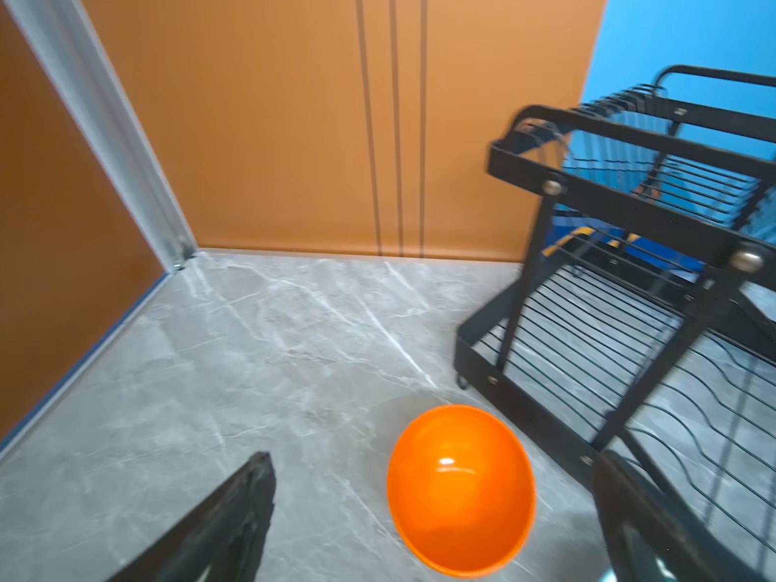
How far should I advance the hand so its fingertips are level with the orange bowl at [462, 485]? 4.7 inches
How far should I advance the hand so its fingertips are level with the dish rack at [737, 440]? 6.7 inches
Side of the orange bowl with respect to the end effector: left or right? right
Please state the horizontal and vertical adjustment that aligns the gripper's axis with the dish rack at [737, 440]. right by 12.1 inches; down by 7.8 inches
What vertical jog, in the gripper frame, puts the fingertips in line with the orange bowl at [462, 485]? down by 7.4 inches
